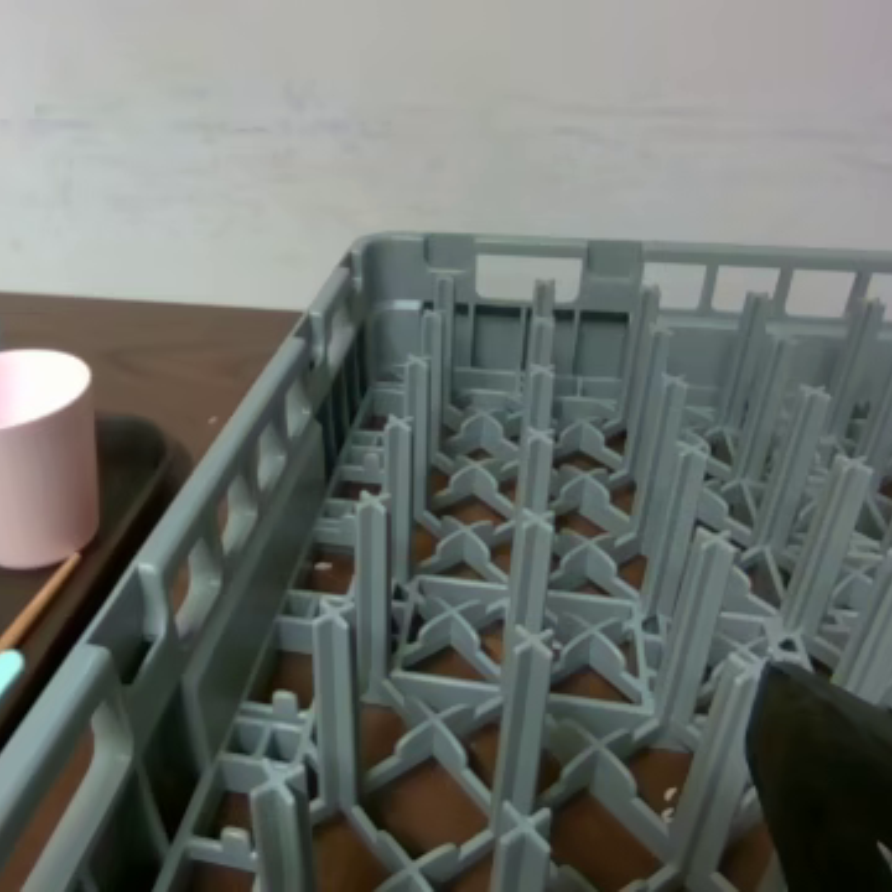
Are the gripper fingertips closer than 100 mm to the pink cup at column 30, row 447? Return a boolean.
False

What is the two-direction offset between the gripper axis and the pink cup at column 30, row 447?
132 mm to the left; 70 mm down

